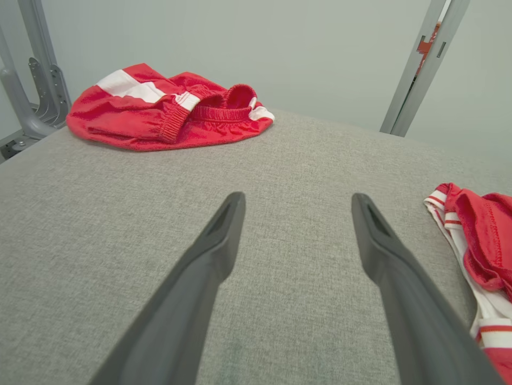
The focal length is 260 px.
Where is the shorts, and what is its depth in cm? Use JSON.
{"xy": [172, 114], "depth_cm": 28.2}
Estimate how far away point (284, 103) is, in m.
0.733
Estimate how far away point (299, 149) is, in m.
0.329
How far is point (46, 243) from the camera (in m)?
0.181
